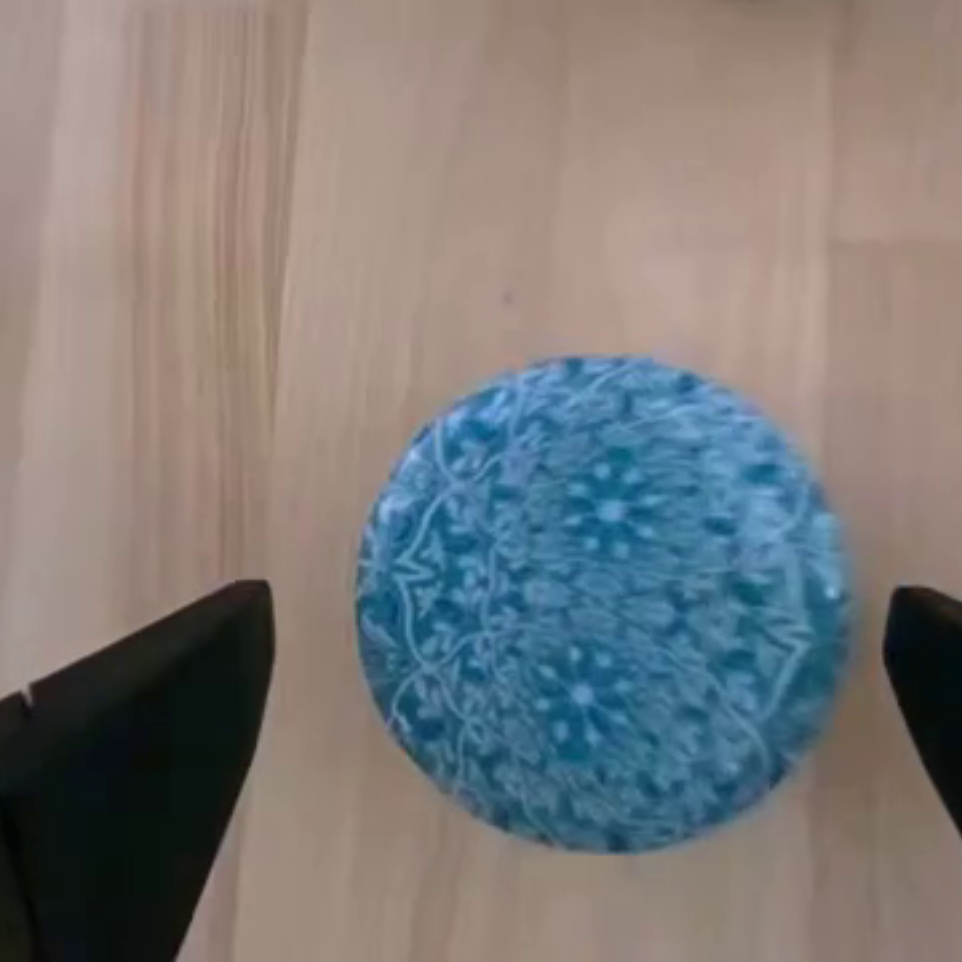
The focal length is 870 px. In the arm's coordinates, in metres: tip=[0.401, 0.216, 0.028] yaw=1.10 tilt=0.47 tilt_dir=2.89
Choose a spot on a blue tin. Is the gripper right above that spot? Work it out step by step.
Blue tin: pixel (599, 599)
Going straight down, the gripper lands at: (594, 625)
Offset right in the picture ~ 0.000 m
Offset up in the picture ~ 0.004 m
Picture right, in the arm's axes = (cos(yaw), sin(yaw)) = (cos(1.10), sin(1.10)) = (0.454, 0.891)
Picture up, in the arm's axes = (-sin(yaw), cos(yaw)) = (-0.891, 0.454)
Move = offset right * picture right + offset up * picture up = 0.000 * (0.454, 0.891) + 0.004 * (-0.891, 0.454) = (-0.004, 0.002) m
Goal = tip + move = (0.401, 0.216) + (-0.004, 0.002) = (0.397, 0.218) m
Length of the move = sqrt((-0.004)**2 + 0.002**2) = 0.004 m
Lined up (within 0.02 m)? 0.004 < 0.02, so yes
